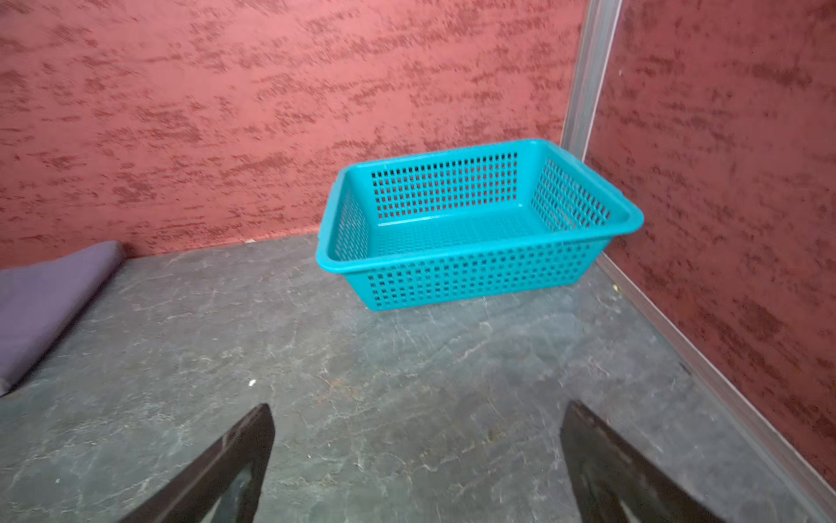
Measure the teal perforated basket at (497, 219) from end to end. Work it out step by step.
Actual size ~ 34.9 cm
Endpoints: (318, 243), (629, 200)
Apparent size = sqrt((629 - 318)**2 + (243 - 200)**2) = 314 px
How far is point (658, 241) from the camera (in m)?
0.39
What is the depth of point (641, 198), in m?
0.41
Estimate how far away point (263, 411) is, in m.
0.09
